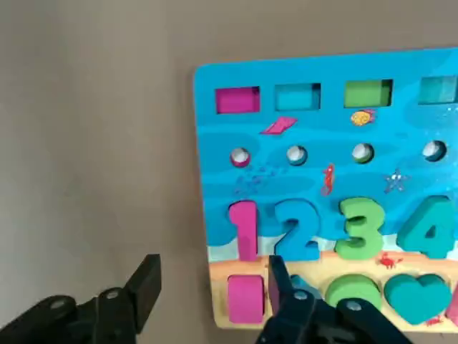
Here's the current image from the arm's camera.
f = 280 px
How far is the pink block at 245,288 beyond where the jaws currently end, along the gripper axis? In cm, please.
1.2 cm
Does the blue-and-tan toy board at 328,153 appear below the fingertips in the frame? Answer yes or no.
no
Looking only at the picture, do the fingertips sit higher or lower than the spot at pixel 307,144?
lower
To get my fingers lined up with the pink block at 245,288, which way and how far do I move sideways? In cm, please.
right: 1.8 cm
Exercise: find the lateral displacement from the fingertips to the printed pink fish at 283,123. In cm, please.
right: 3.6 cm
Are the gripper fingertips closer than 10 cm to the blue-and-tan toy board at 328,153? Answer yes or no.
yes
